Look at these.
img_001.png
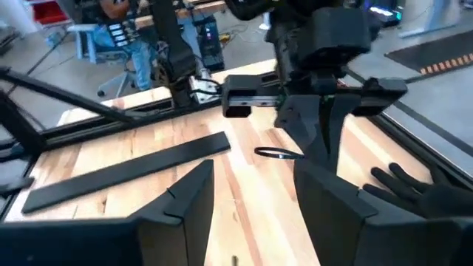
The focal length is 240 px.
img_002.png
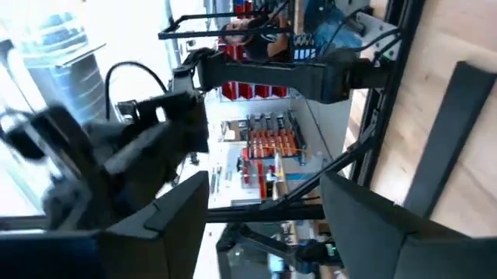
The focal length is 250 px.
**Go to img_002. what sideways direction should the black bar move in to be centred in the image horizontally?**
left

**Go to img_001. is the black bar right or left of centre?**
left

